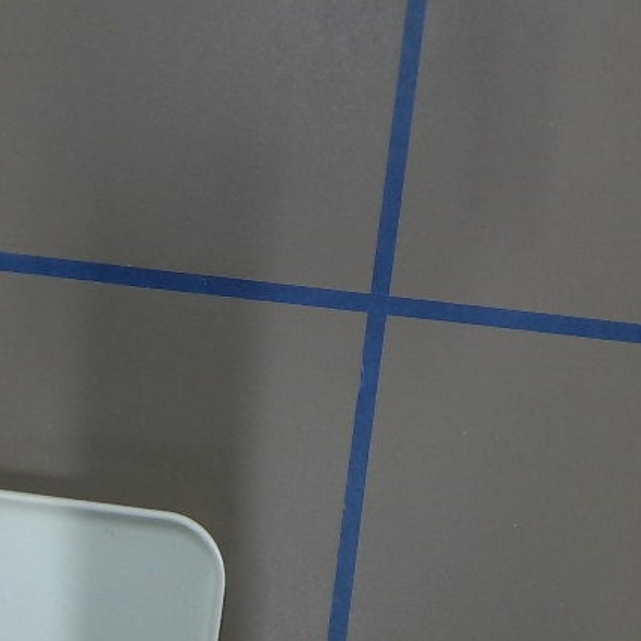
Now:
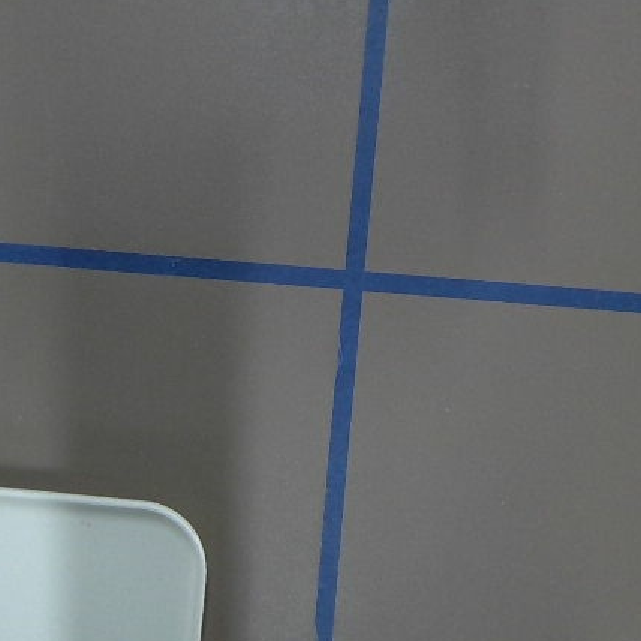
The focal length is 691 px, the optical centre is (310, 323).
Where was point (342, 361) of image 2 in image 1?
[363, 382]
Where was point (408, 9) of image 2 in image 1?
[439, 44]
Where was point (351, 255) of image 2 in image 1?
[376, 280]
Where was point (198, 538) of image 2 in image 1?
[217, 549]
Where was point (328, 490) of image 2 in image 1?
[346, 507]
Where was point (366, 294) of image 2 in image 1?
[389, 318]
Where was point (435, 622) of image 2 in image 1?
[445, 639]
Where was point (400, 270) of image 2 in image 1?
[423, 296]
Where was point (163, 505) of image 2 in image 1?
[184, 516]
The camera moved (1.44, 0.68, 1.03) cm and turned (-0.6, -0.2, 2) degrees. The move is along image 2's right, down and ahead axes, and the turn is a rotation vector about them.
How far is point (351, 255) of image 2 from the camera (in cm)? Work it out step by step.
Same point in image 1: (376, 280)
Lens distortion: small
Corrected for the turn = (376, 280) rotated by (0.6, 0.2, -2) degrees = (377, 270)
Shift in x = 377 - 351 = 26 px
Pixels from centre = 377 - 310 = 67 px
Depth = (focal length * move right - pixels from centre * move ahead) / shift = (691 * 1.44 - 67 * 1.03) / 26 = (995.04 - 69.01) / 26 = 926.03 / 26 = 35.6 cm
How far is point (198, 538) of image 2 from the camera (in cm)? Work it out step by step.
Same point in image 1: (217, 549)
Lens distortion: small
Corrected for the turn = (217, 549) rotated by (0.6, 0.2, -2) degrees = (228, 544)
Shift in x = 228 - 198 = 30 px
Pixels from centre = 228 - 310 = -82 px
Depth = (focal length * move right - pixels from centre * move ahead) / shift = (691 * 1.44 - (-82) * 1.03) / 30 = (995.04 - (-84.46)) / 30 = 1079.5 / 30 = 36.0 cm
